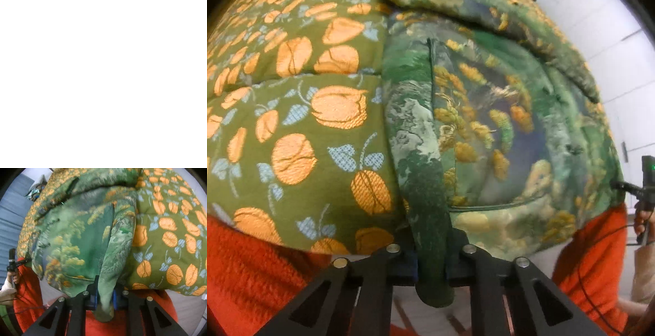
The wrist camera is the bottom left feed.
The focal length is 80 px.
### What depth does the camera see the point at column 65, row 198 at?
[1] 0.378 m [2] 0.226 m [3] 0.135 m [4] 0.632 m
[2]

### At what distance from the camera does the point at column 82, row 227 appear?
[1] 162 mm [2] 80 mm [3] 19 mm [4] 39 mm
[1]

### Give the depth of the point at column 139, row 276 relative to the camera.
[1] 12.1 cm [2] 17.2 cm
[1]

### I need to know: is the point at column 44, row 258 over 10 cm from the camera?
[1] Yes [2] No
[1]

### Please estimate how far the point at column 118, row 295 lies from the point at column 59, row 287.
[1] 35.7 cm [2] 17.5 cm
[2]

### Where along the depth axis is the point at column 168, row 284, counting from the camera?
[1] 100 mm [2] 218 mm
[1]

